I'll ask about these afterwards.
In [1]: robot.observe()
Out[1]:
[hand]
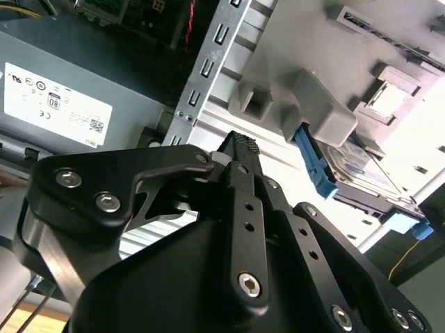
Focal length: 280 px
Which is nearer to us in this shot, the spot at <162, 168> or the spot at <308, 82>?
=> the spot at <162, 168>
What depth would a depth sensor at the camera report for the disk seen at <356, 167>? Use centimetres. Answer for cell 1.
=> ~28 centimeters
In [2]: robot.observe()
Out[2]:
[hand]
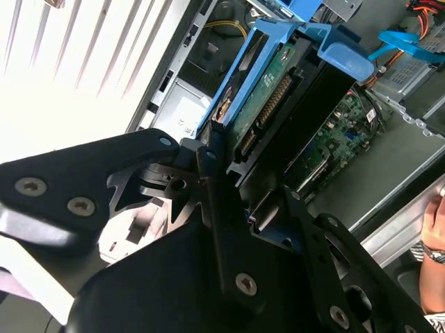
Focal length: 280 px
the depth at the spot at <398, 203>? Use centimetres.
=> ~36 centimeters
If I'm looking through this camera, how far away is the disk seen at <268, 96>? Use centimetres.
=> ~12 centimeters
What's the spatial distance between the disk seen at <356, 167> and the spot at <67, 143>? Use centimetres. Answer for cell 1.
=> ~27 centimeters
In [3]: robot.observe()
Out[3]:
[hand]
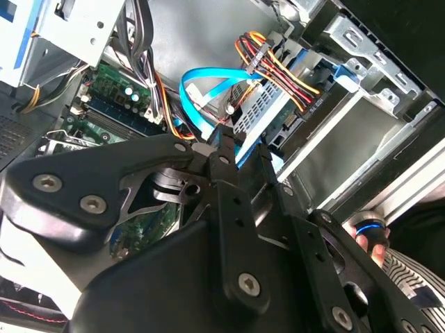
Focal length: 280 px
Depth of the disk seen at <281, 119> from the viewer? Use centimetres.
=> ~20 centimeters
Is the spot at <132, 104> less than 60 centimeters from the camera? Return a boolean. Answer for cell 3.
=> true
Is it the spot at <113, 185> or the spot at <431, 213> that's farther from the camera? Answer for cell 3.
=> the spot at <431, 213>
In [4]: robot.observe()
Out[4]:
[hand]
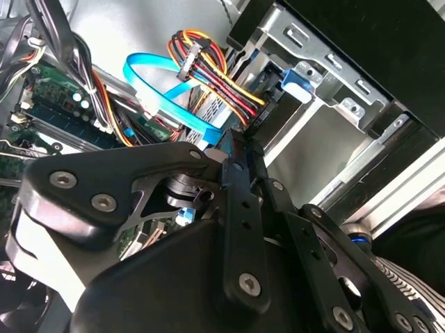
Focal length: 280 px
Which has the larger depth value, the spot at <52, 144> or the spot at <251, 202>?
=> the spot at <52, 144>
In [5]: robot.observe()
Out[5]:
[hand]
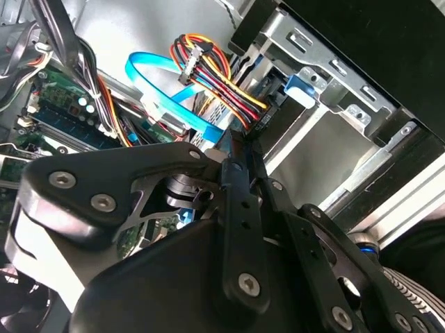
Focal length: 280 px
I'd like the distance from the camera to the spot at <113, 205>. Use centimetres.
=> ~7 centimeters
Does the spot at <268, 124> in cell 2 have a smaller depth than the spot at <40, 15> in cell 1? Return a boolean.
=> true
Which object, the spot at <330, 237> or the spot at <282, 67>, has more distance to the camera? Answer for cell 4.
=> the spot at <282, 67>
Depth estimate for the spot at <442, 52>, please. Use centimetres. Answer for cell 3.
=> ~16 centimeters
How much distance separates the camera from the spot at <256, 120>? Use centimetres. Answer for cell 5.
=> ~15 centimeters
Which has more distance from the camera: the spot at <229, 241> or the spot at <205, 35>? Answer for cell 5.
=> the spot at <205, 35>
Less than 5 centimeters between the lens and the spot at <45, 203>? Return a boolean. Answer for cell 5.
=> false
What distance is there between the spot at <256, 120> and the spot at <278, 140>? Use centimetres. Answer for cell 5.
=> ~2 centimeters
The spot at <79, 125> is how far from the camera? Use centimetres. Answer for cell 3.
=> ~33 centimeters
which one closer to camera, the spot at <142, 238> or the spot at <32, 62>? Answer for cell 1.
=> the spot at <32, 62>
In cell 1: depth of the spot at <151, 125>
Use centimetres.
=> ~21 centimeters
